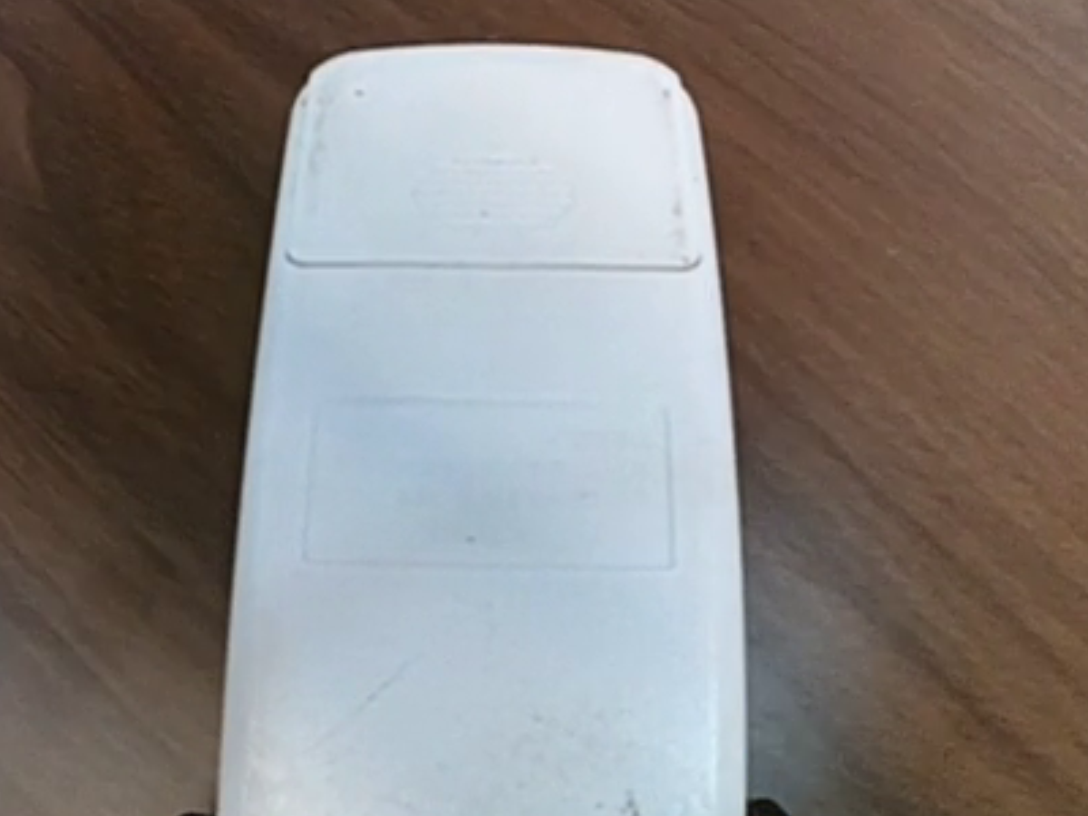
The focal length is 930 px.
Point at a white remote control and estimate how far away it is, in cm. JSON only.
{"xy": [482, 760], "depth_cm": 8.1}
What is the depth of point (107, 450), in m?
0.113
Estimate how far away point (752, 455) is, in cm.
11.9
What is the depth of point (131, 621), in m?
0.105
